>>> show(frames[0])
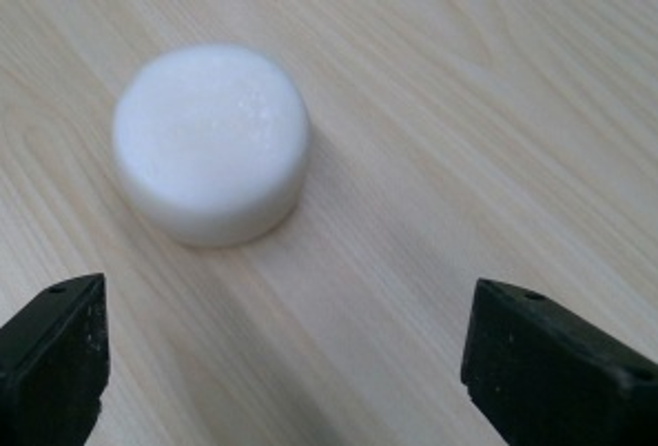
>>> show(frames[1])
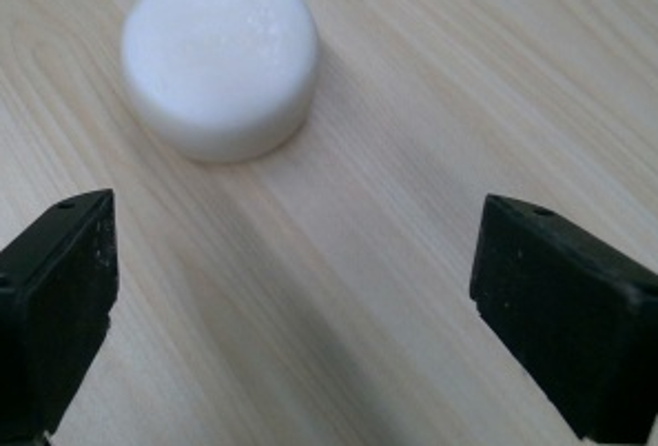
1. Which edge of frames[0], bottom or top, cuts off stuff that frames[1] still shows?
Bottom.
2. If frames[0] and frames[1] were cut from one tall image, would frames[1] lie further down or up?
Down.
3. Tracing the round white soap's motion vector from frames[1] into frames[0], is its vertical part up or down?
Down.
